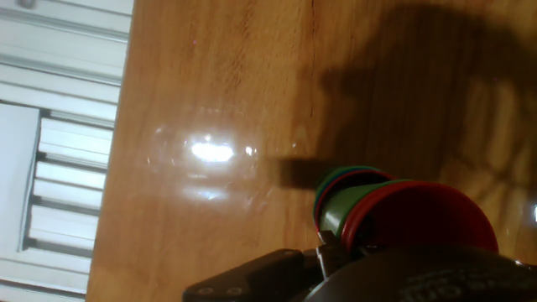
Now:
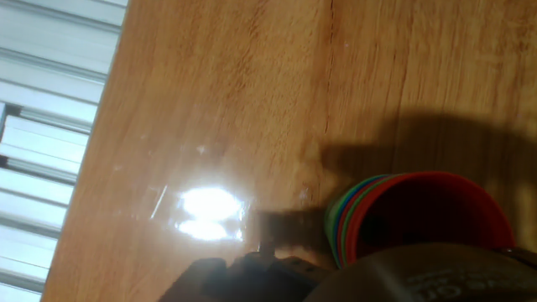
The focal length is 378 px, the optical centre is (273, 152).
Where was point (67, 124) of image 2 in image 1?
[93, 123]
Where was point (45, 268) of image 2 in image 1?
[91, 239]
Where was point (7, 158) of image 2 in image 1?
[45, 153]
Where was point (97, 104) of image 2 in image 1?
[116, 104]
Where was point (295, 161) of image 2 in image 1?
[286, 143]
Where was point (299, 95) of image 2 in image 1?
[287, 86]
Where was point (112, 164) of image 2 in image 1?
[134, 154]
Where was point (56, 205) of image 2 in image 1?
[93, 190]
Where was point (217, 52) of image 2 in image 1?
[214, 52]
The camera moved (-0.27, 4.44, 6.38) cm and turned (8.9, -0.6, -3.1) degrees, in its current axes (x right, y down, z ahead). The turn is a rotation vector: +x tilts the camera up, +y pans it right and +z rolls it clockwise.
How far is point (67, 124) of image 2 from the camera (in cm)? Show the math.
In image 1: (93, 123)
Lens distortion: small
Without the rotation = (93, 123) rotated by (-8.9, 0.6, 3.1) degrees = (98, 172)
Shift in y = 172 − 124 = 48 px
Pixels from centre = 172 − 152 = 20 px
Depth = (focal length × move down − pixels from centre × move ahead) ÷ shift = (378 × 4.44 − 20 × 6.38) ÷ 48 = (1678.32 − 127.6) ÷ 48 = 1550.72 ÷ 48 = 32.3 cm
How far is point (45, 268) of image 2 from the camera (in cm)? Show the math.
In image 1: (91, 239)
Lens distortion: small
Without the rotation = (91, 239) rotated by (-8.9, 0.6, 3.1) degrees = (81, 292)
Shift in x = 81 − 45 = 36 px
Pixels from centre = 81 − 273 = -192 px
Depth = (focal length × move right − pixels from centre × move ahead) ÷ shift = (378 × (-0.27) − (-192) × 6.38) ÷ 36 = (-102.06 − (-1224.96)) ÷ 36 = 1122.9 ÷ 36 = 31.2 cm
